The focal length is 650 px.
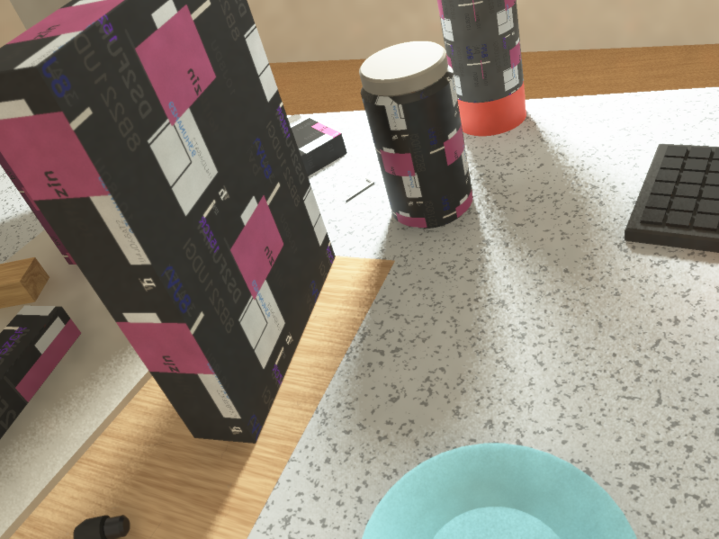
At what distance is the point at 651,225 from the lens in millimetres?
514

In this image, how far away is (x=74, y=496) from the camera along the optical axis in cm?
46.7

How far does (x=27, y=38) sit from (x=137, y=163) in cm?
8.0

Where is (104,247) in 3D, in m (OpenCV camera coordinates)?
(-0.140, -0.012, 0.357)

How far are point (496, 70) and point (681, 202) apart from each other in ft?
0.764

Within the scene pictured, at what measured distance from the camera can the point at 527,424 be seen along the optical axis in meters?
0.421

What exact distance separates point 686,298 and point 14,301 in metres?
0.614

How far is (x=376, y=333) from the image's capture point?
517 mm

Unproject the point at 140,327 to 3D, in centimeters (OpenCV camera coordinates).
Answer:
(-13.5, 3.6, 40.1)

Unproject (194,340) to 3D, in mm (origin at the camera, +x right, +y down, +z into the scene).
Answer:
(-100, 43, 395)

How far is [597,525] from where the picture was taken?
0.348 meters

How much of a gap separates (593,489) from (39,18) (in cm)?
69.9

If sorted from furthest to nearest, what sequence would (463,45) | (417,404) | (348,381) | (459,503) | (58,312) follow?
(463,45) > (58,312) > (348,381) > (417,404) > (459,503)

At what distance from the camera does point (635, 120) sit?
0.657 meters

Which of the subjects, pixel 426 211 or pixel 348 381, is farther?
pixel 426 211

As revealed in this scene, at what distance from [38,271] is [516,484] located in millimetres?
528

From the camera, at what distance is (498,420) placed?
429 millimetres

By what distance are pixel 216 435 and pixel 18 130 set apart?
250 millimetres

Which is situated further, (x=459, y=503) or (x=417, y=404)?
(x=417, y=404)

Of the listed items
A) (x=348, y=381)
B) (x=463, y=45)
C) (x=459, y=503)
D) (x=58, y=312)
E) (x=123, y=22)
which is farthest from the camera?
(x=463, y=45)

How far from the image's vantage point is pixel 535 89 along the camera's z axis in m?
2.449

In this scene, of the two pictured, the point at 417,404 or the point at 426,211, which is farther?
the point at 426,211

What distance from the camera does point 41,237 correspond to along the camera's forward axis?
2.496 ft
